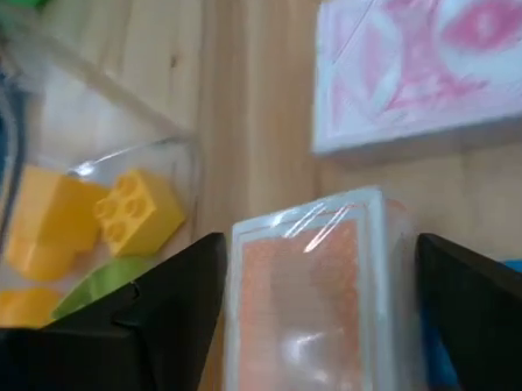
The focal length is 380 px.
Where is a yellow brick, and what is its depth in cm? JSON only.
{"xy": [140, 214], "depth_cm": 17.0}
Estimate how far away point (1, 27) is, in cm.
42.8
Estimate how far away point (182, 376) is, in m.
0.07
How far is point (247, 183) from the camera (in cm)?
17.0
